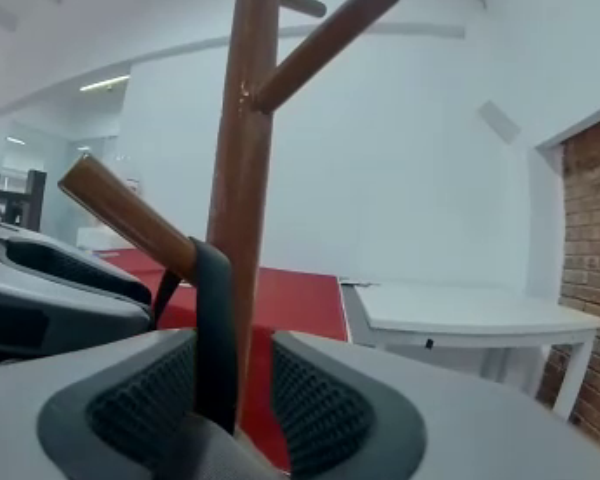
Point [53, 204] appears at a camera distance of 3.56 metres.
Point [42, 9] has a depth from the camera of 1.51 metres.
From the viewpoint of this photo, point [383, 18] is 1.19 metres away.
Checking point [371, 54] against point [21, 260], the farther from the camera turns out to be point [371, 54].
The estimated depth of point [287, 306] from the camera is 0.71 metres.
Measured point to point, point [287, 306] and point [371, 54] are 1.33 metres apart.
